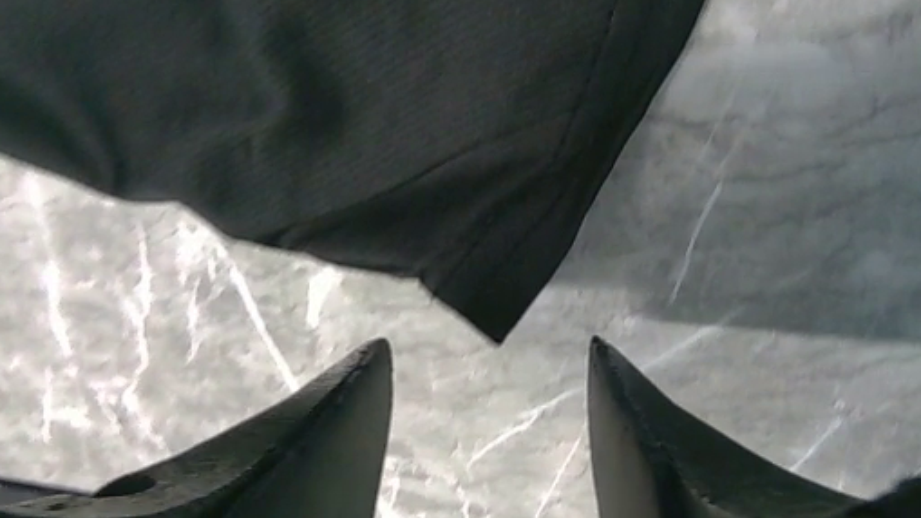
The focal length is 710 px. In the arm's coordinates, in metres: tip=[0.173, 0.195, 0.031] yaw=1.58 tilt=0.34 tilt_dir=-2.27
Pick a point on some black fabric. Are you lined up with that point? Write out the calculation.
Black fabric: at (382, 57)
Going straight down, the gripper lands at: (511, 304)
Offset right in the image ≈ -0.026 m
Offset up in the image ≈ 0.055 m
Image right, in the arm's axes = (cos(yaw), sin(yaw)) = (cos(1.58), sin(1.58)) = (-0.009, 1.000)
Image up, in the arm's axes = (-sin(yaw), cos(yaw)) = (-1.000, -0.009)
Move = offset right × image right + offset up × image up = -0.026 × (-0.009, 1.000) + 0.055 × (-1.000, -0.009) = (-0.055, -0.026) m
New position = tip + move = (0.173, 0.195) + (-0.055, -0.026) = (0.118, 0.169) m
Distance to move = √((-0.055)² + (-0.026)²) = 0.061 m
Lined up (within 0.02 m)? 0.061 ≥ 0.02, so no
